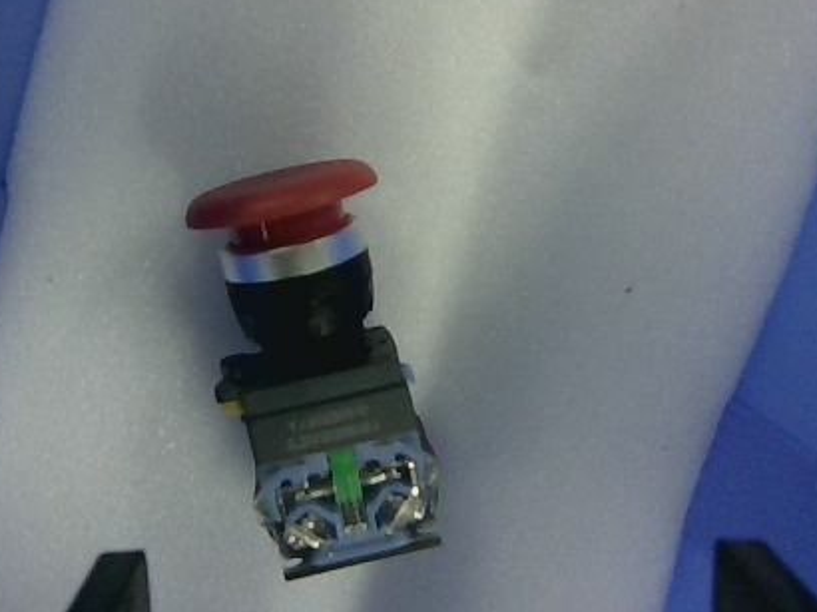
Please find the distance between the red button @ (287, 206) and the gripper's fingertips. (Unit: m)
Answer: 0.07 m
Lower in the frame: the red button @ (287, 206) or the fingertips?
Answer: the fingertips
